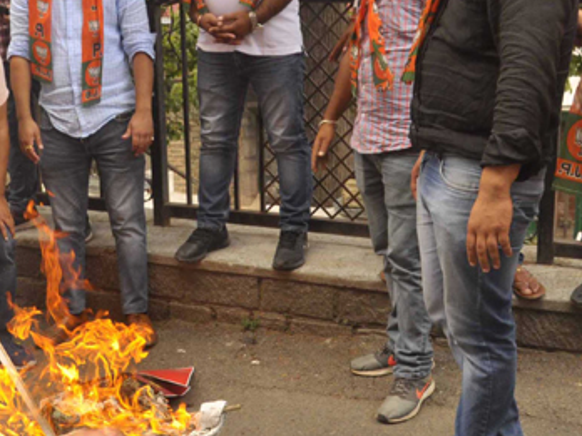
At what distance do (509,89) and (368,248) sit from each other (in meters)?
2.64

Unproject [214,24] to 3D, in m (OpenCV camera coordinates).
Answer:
(-0.38, -0.98, 5.05)

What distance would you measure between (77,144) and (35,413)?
1687mm

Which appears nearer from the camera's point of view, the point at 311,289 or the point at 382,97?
the point at 382,97

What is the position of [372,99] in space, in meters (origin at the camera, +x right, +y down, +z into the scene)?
(0.35, -0.53, 4.53)

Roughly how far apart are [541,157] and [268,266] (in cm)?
240

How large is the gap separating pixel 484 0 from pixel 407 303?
1.71 meters

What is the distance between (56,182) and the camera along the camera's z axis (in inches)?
210

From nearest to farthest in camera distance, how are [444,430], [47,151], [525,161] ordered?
1. [525,161]
2. [444,430]
3. [47,151]

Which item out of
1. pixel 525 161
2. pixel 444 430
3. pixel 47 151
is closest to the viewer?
pixel 525 161

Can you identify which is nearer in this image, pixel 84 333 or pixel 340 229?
pixel 84 333

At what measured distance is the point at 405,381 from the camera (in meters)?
4.61

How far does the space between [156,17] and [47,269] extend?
5.24 ft

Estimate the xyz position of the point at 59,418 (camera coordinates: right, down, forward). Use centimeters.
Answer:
(-94, 81, 407)

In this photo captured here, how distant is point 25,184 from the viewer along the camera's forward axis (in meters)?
5.96

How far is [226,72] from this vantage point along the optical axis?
530 cm

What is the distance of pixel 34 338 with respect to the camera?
5218 millimetres

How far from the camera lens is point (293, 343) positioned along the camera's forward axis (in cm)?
540

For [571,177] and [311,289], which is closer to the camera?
[571,177]

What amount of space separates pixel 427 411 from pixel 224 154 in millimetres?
1754

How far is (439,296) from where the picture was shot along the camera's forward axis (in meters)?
3.91

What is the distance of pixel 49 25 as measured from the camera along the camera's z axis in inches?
199

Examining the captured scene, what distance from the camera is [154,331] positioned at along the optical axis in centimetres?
559
